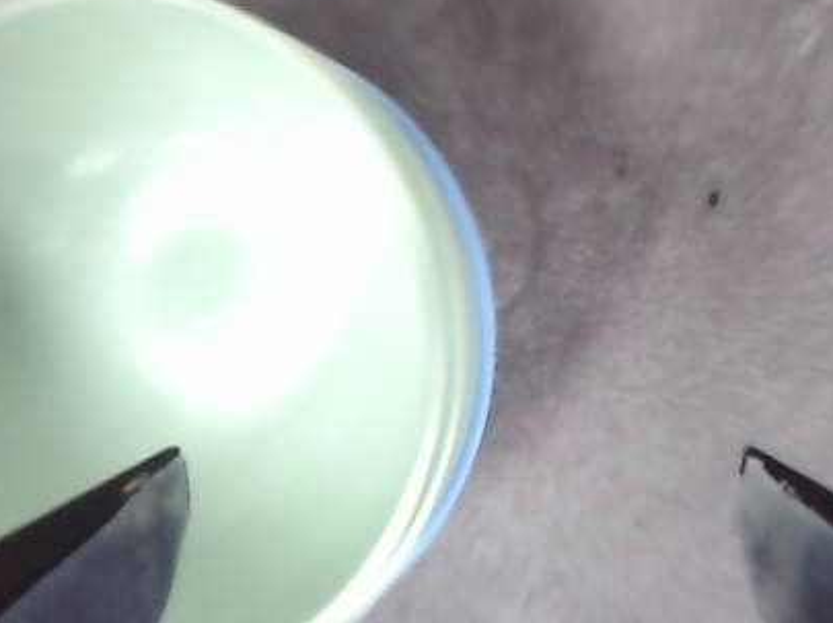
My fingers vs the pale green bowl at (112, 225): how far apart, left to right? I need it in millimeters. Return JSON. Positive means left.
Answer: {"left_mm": 93}
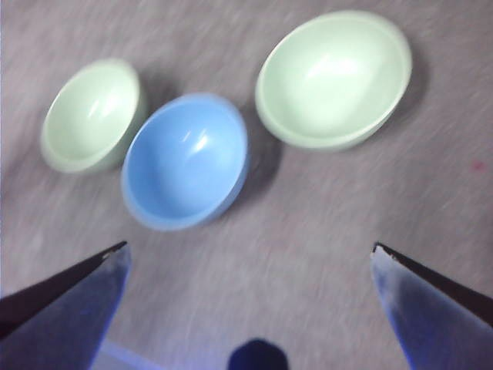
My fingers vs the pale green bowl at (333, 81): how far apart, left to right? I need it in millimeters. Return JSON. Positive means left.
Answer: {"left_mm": -88}
